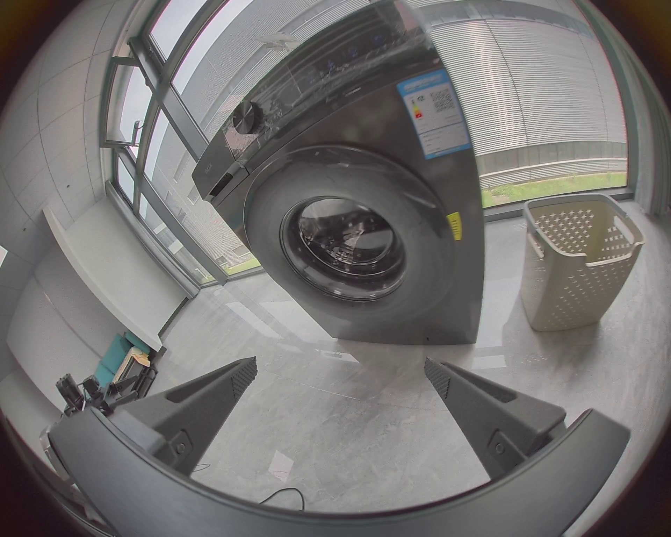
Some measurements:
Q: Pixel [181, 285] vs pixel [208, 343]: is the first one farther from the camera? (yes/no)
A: Yes.
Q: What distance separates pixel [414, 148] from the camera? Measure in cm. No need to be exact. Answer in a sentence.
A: It's 21 centimeters away.
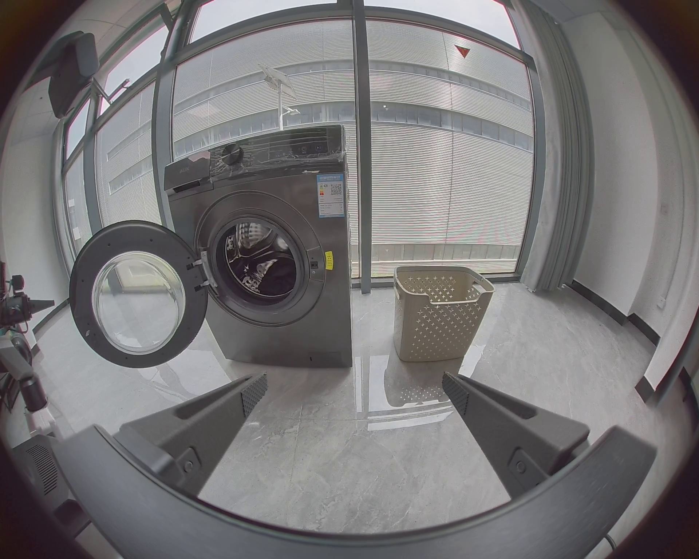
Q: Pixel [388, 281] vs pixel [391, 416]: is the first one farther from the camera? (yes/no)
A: Yes.
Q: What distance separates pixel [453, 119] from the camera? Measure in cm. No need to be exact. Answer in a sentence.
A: It's 92 centimeters away.
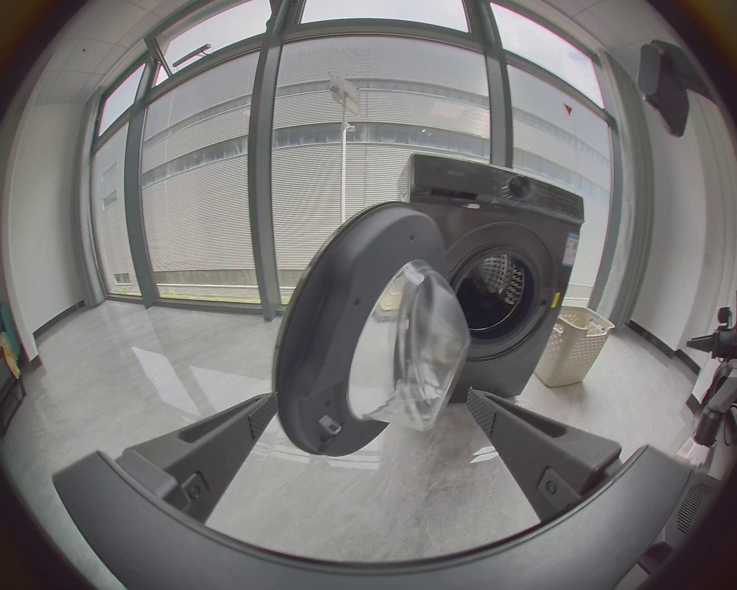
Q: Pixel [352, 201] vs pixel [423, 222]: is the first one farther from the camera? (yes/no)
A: Yes.
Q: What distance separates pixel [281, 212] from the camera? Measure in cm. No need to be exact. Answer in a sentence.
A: It's 120 centimeters away.
